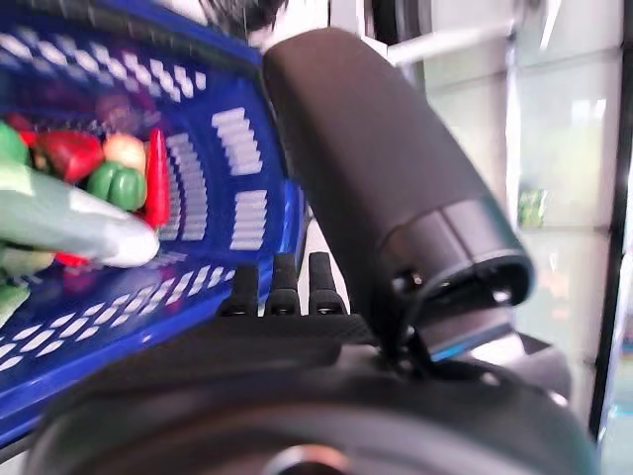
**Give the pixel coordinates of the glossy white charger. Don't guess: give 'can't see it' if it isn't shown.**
can't see it

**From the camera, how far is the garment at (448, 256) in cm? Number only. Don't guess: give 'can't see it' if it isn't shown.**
can't see it

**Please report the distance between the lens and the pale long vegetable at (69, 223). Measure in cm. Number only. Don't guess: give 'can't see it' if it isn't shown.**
32.5

